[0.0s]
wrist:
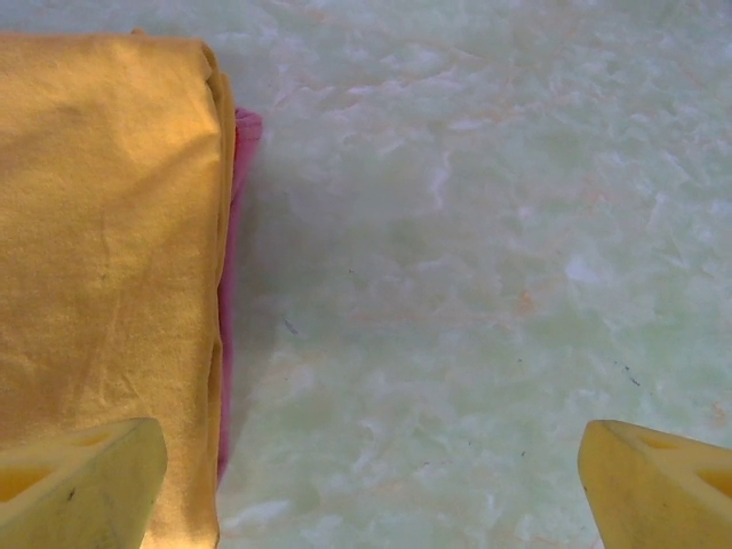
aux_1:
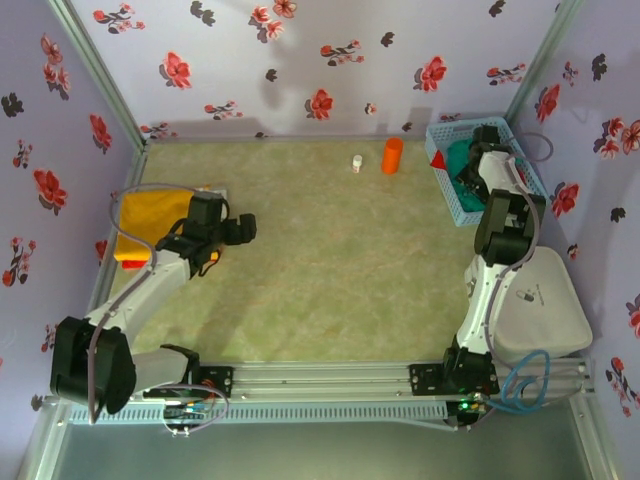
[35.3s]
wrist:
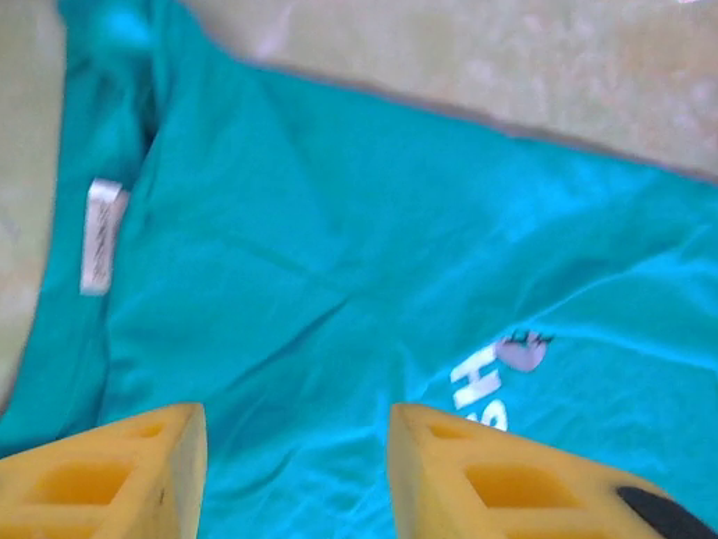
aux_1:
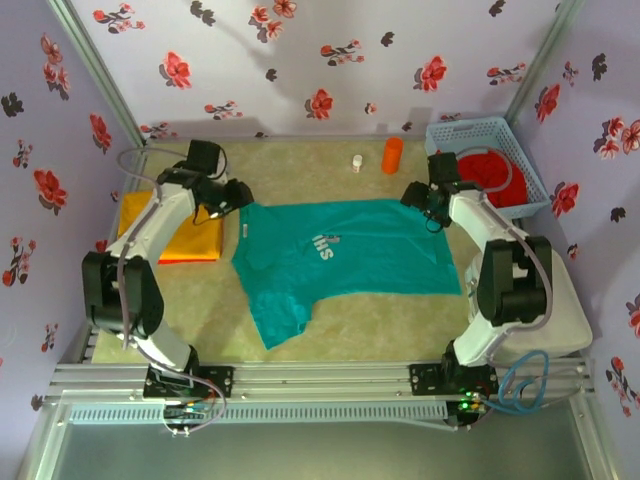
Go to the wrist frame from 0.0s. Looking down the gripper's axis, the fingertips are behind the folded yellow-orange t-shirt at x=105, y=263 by eight centimetres.
